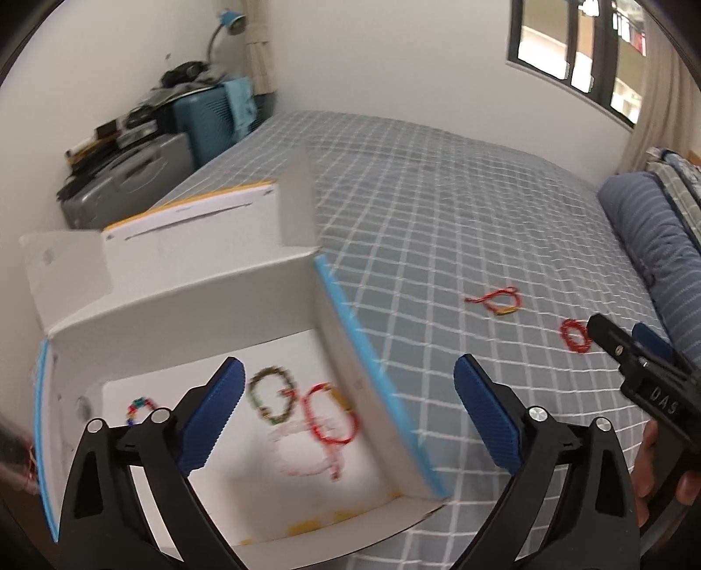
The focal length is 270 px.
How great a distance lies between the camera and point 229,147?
0.849m

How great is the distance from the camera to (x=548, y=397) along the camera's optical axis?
26.0 cm

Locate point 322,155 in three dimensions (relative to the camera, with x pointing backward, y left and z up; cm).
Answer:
(-76.8, 8.2, 41.2)

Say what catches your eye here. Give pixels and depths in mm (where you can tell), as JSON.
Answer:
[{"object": "brown-green bead bracelet", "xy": [272, 394]}, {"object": "red cord bracelet", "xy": [328, 416]}, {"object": "pale pink bracelet", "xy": [302, 456]}, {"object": "red bead ring bracelet", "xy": [575, 335]}, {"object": "multicolour bead bracelet", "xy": [140, 405]}, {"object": "white cardboard box", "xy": [184, 302], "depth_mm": 218}]

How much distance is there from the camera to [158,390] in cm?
24.7

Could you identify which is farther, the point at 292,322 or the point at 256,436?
the point at 292,322

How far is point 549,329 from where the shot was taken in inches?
13.63

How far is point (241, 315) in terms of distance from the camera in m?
0.262

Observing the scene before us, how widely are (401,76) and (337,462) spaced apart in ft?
3.894

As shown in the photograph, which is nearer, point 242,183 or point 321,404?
point 321,404

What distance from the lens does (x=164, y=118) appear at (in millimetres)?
613

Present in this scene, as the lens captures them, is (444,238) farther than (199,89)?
No

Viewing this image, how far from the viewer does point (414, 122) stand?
3.071ft

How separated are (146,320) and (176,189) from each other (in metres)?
0.590

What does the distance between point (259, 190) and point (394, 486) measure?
0.464m

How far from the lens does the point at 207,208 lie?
39.3 cm

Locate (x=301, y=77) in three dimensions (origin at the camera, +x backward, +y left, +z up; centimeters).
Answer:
(-89.5, 20.6, 91.1)

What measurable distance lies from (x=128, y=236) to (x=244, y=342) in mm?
304
